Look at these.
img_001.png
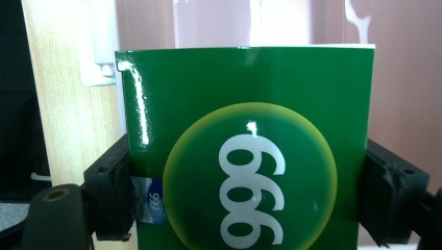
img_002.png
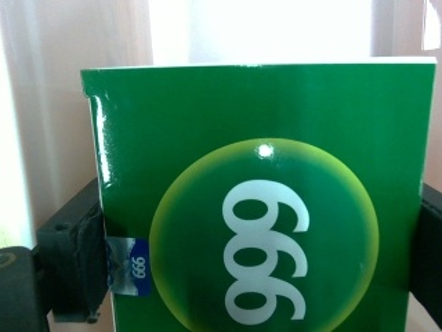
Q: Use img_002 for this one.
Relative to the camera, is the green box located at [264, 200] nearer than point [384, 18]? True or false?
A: true
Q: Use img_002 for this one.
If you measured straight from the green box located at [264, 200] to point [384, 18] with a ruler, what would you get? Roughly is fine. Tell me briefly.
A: Around 175 mm, point to point.
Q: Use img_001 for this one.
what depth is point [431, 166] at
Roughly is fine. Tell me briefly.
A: Roughly 242 mm from the viewpoint.
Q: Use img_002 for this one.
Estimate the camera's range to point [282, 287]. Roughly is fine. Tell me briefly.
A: Close to 76 mm.
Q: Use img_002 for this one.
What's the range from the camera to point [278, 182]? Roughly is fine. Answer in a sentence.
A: That's 70 mm.
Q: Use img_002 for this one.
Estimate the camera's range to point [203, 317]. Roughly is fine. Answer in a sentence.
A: I'd estimate 79 mm.
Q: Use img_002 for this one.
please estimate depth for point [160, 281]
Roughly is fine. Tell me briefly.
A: 78 mm, roughly.
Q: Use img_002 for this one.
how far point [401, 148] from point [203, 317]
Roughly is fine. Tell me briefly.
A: Around 65 mm, point to point.
